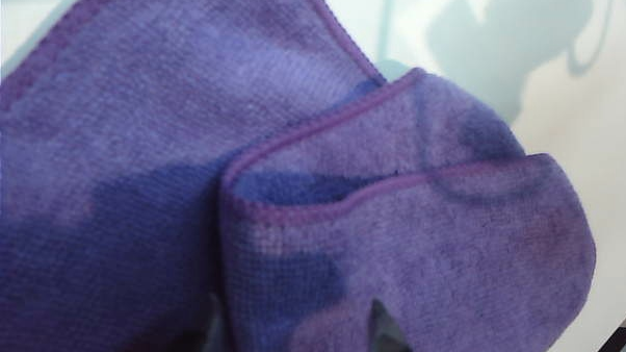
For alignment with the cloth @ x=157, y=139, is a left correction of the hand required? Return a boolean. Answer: true
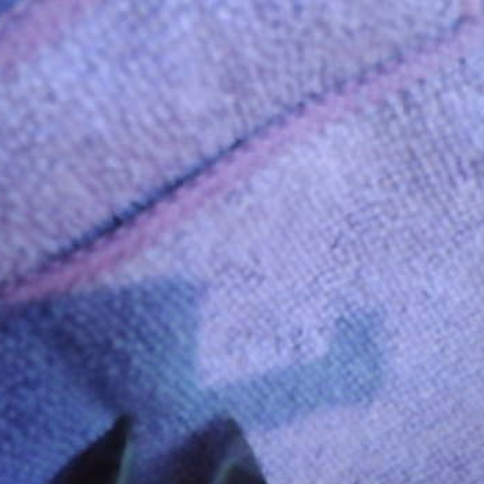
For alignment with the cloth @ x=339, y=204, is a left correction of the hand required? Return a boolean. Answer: false
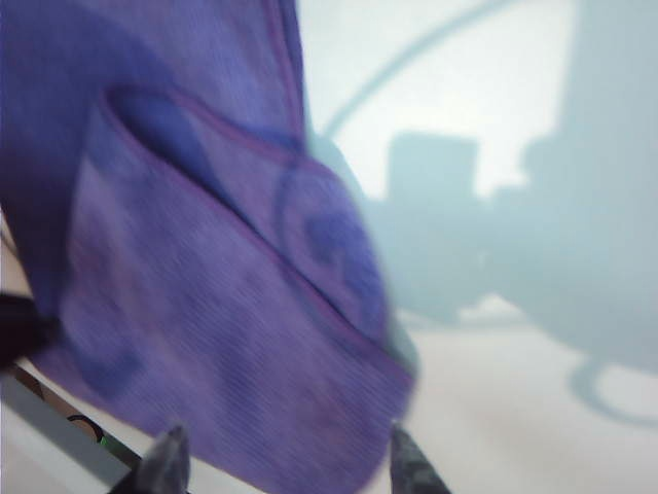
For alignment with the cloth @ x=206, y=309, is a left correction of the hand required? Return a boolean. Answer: true
